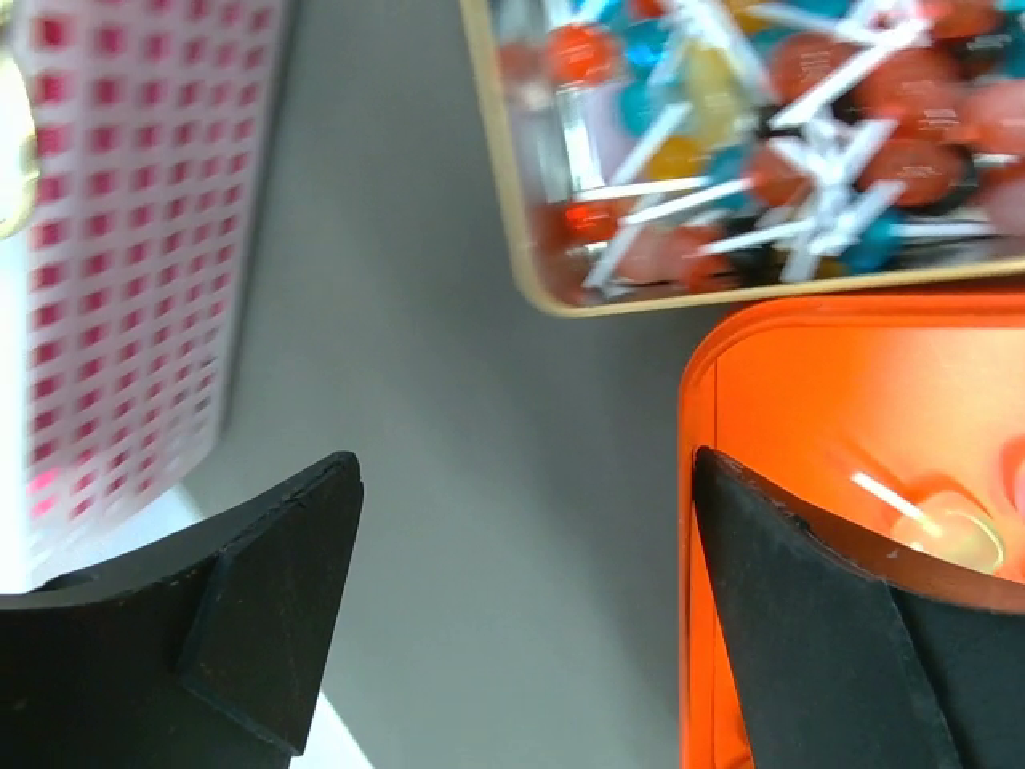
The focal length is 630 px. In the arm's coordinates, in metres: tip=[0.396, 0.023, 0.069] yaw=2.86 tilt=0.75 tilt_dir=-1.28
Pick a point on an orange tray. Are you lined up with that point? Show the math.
Orange tray: pixel (888, 385)
Going straight down, the gripper lands at: (598, 410)
Error right in the image ~ 0.076 m
Error up in the image ~ 0.017 m
Image right, in the arm's axes = (cos(yaw), sin(yaw)) = (cos(2.86), sin(2.86)) = (-0.961, 0.278)
Image up, in the arm's axes = (-sin(yaw), cos(yaw)) = (-0.278, -0.961)
Move = error right * image right + error up * image up = 0.076 * (-0.961, 0.278) + 0.017 * (-0.278, -0.961) = (-0.078, 0.005) m
Target = tip + move = (0.396, 0.023) + (-0.078, 0.005) = (0.318, 0.028) m
Length of the move = sqrt((-0.078)**2 + 0.005**2) = 0.078 m
Lined up (within 0.02 m)? 0.078 >= 0.02, so no
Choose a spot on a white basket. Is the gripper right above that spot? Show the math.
White basket: pixel (151, 88)
Going straight down, the gripper lands at: (598, 410)
Error right in the image ~ -0.089 m
Error up in the image ~ 0.089 m
Image right, in the arm's axes = (cos(yaw), sin(yaw)) = (cos(2.86), sin(2.86)) = (-0.961, 0.278)
Image up, in the arm's axes = (-sin(yaw), cos(yaw)) = (-0.278, -0.961)
Move = error right * image right + error up * image up = -0.089 * (-0.961, 0.278) + 0.089 * (-0.278, -0.961) = (0.061, -0.110) m
Target = tip + move = (0.396, 0.023) + (0.061, -0.110) = (0.457, -0.087) m
Length of the move = sqrt(0.061**2 + (-0.110)**2) = 0.126 m
Lined up (within 0.02 m)? 0.126 >= 0.02, so no
